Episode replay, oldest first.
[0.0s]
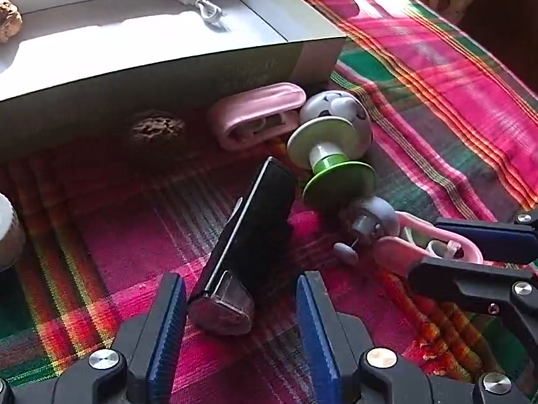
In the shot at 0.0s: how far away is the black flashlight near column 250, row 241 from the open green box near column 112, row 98 About 91 mm.
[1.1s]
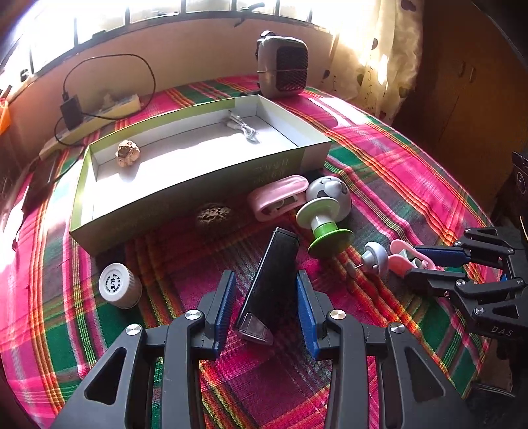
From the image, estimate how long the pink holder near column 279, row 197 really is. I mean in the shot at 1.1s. About 48 mm.
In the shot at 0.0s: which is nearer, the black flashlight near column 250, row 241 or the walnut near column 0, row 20 The black flashlight.
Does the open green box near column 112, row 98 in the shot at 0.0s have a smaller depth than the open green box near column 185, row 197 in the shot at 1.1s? No.
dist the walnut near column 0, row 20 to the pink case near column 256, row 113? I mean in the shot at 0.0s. About 169 mm.
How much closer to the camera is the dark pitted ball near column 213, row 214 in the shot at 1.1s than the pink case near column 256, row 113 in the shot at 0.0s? 49 mm.
